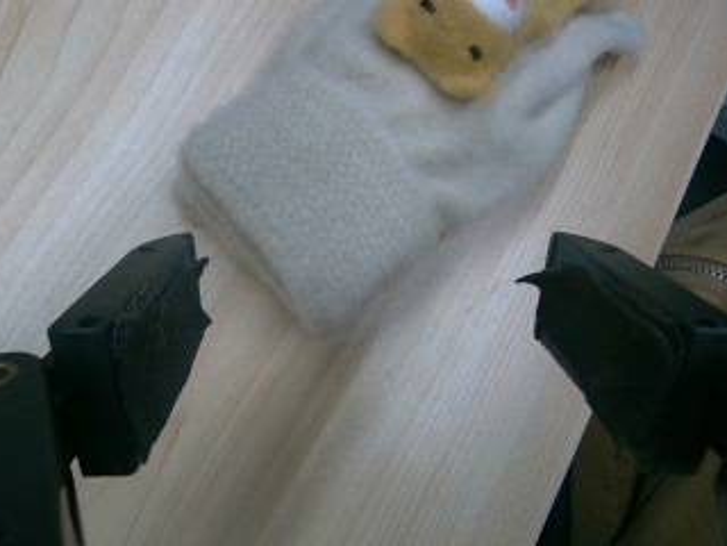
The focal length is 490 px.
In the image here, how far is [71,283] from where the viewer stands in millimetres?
159

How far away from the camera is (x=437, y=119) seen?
14.8cm

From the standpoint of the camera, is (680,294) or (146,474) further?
(146,474)

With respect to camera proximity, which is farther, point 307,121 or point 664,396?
point 307,121

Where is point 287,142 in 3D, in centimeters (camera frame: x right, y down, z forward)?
(-2.2, -3.8, 14.3)

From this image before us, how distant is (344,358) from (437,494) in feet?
0.182

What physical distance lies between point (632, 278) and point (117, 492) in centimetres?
15.3

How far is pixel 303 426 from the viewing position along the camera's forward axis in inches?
6.46

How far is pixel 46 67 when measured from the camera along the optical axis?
0.174 meters

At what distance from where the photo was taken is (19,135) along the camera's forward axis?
167mm

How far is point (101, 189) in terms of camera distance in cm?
16.8

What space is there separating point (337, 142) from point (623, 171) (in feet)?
0.435

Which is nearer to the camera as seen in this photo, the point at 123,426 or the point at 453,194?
the point at 123,426

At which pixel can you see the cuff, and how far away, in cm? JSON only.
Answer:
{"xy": [332, 210], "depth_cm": 14.2}

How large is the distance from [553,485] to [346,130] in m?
0.140

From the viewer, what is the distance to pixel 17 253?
6.23 inches

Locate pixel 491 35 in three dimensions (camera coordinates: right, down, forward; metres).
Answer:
(0.035, -0.065, 0.137)

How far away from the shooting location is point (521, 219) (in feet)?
0.642
